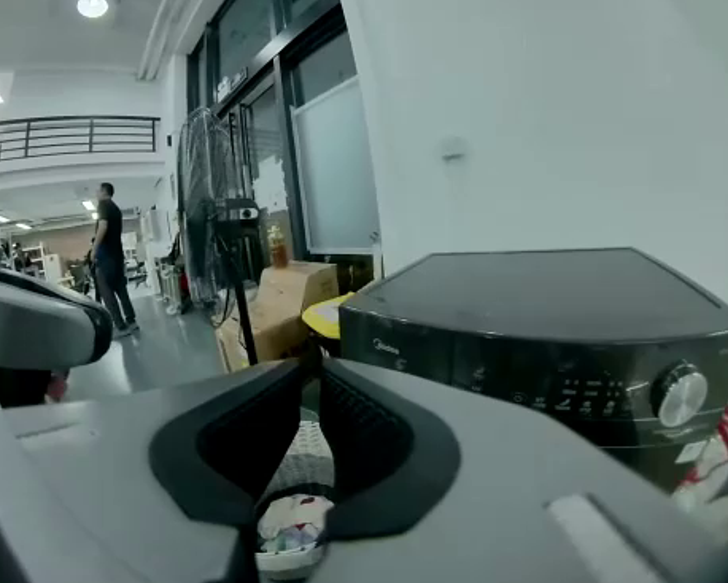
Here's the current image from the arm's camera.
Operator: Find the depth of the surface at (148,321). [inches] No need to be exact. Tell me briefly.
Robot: The surface at (148,321) is at a depth of 93 in.
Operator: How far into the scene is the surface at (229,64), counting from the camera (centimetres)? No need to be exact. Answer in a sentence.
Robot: The camera is separated from the surface at (229,64) by 186 cm.
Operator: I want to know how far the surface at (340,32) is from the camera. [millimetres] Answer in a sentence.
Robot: Relative to the camera, the surface at (340,32) sits at a depth of 1150 mm.
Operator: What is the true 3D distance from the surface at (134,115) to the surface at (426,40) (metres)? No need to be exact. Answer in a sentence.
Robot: Between the surface at (134,115) and the surface at (426,40), the distance is 5.13 m.
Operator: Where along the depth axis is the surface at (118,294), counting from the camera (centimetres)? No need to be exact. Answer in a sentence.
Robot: In camera coordinates, the surface at (118,294) has a depth of 197 cm.
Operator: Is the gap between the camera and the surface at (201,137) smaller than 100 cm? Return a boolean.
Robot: True
